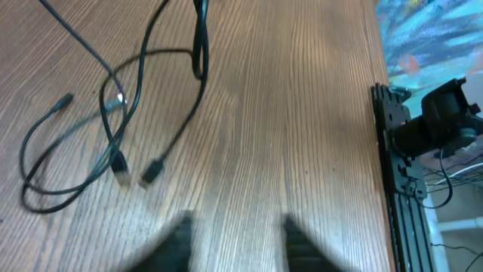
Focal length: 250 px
Which way should the end effector shift to line up with the small plug at (156, 166), left or right?
A. right
B. left
B.
Give me the depth of the small plug at (156, 166).
A. 88cm
B. 54cm
C. 34cm
C.
